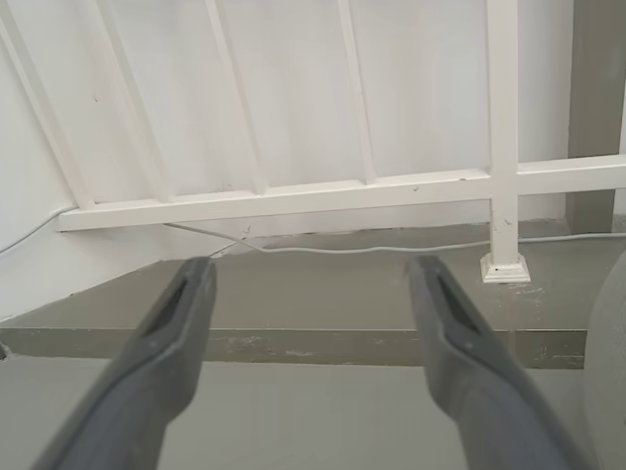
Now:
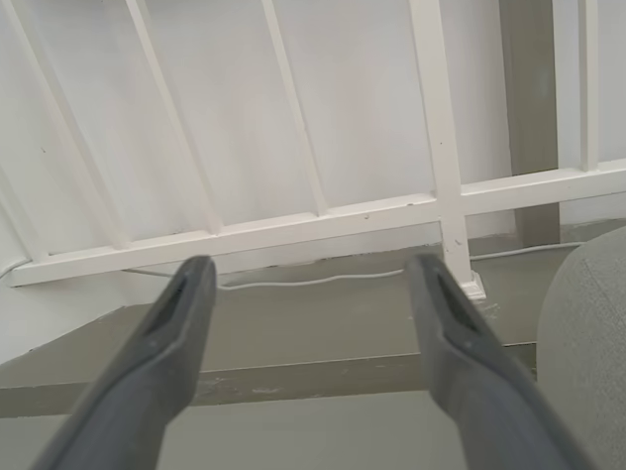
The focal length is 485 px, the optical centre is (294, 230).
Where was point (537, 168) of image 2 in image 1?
[598, 151]
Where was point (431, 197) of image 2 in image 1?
[484, 174]
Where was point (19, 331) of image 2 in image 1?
[61, 275]
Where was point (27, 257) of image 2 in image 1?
[74, 203]
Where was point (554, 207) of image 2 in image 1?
[610, 195]
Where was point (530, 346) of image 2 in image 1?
[579, 333]
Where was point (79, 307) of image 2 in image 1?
[119, 257]
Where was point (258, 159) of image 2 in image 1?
[305, 123]
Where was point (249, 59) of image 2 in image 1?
[305, 19]
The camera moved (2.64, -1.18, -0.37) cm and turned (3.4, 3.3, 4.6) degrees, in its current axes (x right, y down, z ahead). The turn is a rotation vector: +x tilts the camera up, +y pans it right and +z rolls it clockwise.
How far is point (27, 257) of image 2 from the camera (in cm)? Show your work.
Match in image 1: (74, 203)
Lens distortion: small
With the camera's turn undone = (74, 203) rotated by (-3.4, -3.3, -4.6) degrees = (39, 251)
Shift in x = 39 - 27 = 12 px
Pixels from centre = 39 - 294 = -255 px
Depth = (focal length * move right - pixels from centre * move ahead) / shift = (485 * 2.64 - (-255) * (-0.37)) / 12 = (1280.4 - 94.35) / 12 = 1186.05 / 12 = 98.8 cm
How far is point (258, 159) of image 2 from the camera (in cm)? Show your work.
Match in image 1: (305, 123)
Lens distortion: small
With the camera's turn undone = (305, 123) rotated by (-3.4, -3.3, -4.6) degrees = (270, 153)
Shift in x = 270 - 258 = 12 px
Pixels from centre = 270 - 294 = -24 px
Depth = (focal length * move right - pixels from centre * move ahead) / shift = (485 * 2.64 - (-24) * (-0.37)) / 12 = (1280.4 - 8.88) / 12 = 1271.52 / 12 = 106.0 cm
